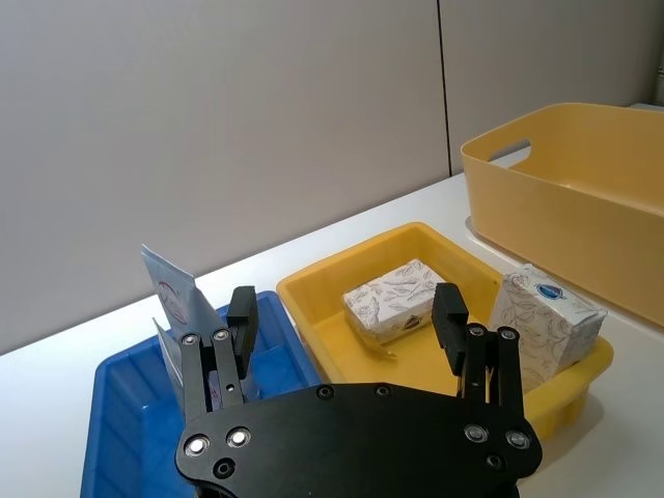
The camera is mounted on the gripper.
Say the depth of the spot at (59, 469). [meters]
Approx. 0.361m.
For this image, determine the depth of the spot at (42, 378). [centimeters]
Approx. 46.0cm.
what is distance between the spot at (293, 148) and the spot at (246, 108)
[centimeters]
Approx. 8.5cm.
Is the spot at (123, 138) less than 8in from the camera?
No.
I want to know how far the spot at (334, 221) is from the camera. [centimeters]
Approx. 65.3cm.
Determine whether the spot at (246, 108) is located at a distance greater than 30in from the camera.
No.
